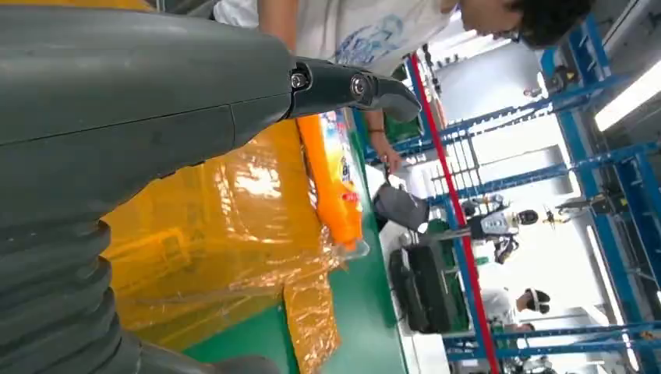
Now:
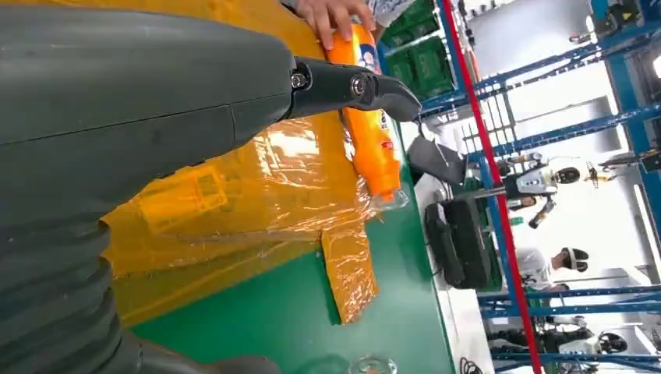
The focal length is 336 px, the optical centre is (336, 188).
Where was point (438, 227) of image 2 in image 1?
[402, 272]
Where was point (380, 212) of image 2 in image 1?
[343, 261]
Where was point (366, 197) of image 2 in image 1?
[330, 247]
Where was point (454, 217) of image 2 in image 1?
[418, 263]
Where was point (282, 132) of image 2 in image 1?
[247, 187]
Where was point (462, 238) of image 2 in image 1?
[426, 283]
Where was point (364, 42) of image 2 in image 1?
hidden
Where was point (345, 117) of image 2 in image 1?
[310, 168]
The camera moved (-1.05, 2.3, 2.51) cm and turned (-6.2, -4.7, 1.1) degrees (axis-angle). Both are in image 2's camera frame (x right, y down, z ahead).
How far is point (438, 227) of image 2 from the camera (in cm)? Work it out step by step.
Same point in image 1: (402, 272)
Lens distortion: small
Corrected for the turn = (402, 272) rotated by (6.2, 4.7, -1.1) degrees = (431, 234)
Disparity in x = 431 − 438 = -7 px, too small to triangulate
Depth by eye ≈ 80.0 cm
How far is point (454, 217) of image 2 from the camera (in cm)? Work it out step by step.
Same point in image 1: (418, 263)
Lens distortion: small
Corrected for the turn = (418, 263) rotated by (6.2, 4.7, -1.1) degrees = (447, 225)
Disparity in y = 225 − 217 = 8 px, too small to triangulate
Depth by eye ≈ 91.2 cm
